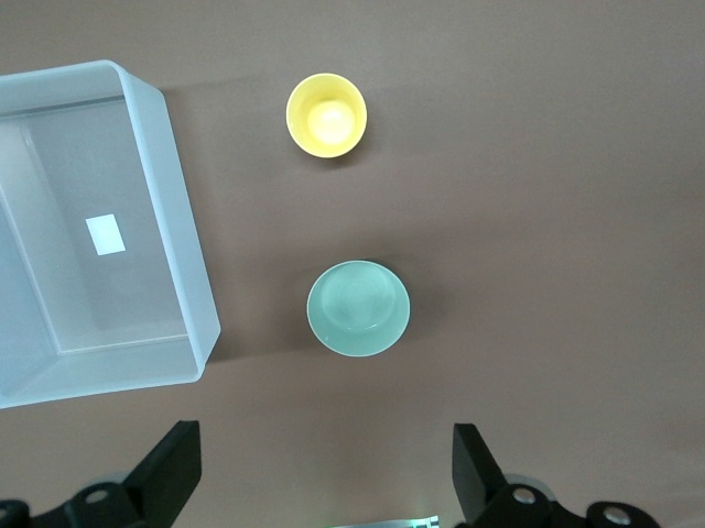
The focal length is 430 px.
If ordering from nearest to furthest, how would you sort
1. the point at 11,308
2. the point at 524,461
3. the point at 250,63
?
the point at 250,63, the point at 11,308, the point at 524,461

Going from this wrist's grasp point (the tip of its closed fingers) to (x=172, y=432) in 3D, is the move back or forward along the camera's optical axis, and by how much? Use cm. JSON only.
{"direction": "back", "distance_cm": 2.7}

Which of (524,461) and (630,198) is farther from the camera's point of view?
(524,461)

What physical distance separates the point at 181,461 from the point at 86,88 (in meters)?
0.44

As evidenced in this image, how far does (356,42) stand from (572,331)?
442 mm

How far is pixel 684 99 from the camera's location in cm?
47.8

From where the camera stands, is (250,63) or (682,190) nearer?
(250,63)

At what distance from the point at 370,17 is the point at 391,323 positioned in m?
0.35

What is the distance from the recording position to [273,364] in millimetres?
564

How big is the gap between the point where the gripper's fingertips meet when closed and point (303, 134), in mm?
357

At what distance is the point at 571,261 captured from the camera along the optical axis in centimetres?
52.7

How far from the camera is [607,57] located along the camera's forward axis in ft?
1.53

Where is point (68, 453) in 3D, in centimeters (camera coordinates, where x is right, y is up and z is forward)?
(-40.6, -26.2, 59.8)

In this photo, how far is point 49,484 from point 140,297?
332 mm

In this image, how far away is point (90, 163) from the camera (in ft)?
1.61

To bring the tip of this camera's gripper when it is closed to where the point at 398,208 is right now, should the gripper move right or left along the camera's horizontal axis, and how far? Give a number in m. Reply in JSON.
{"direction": "right", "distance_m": 0.061}

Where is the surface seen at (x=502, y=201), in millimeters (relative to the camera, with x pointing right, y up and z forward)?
(175, 80, 507)

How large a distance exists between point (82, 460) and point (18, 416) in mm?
104

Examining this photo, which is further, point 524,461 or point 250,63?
point 524,461

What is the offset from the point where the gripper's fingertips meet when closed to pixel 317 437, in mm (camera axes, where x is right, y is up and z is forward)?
(-43, -173, 429)

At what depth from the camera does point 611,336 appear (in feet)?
1.82

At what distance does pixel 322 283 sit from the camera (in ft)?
1.74

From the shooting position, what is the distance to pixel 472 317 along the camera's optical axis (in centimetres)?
54.7

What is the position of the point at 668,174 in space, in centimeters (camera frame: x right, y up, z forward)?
(36.9, 11.2, 50.0)

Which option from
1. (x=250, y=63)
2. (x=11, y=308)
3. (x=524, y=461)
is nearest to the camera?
(x=250, y=63)

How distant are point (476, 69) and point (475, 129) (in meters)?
0.06

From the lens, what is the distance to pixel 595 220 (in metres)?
0.51
